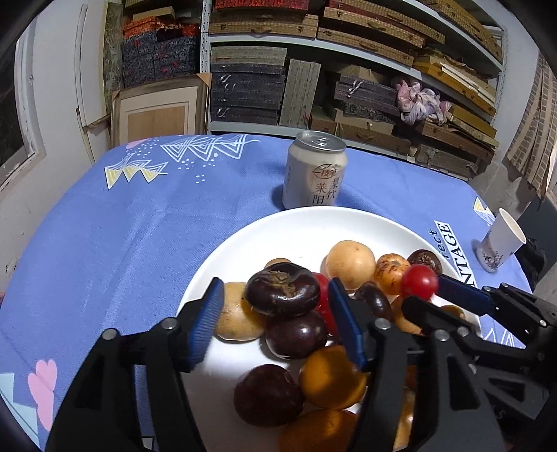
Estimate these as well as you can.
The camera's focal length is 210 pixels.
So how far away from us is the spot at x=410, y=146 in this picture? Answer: 102.8 centimetres
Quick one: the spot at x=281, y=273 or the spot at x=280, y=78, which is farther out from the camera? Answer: the spot at x=280, y=78
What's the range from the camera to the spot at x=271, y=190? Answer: 27.7 centimetres
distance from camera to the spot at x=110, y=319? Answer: 13.3 centimetres
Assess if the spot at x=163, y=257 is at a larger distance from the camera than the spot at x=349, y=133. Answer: no
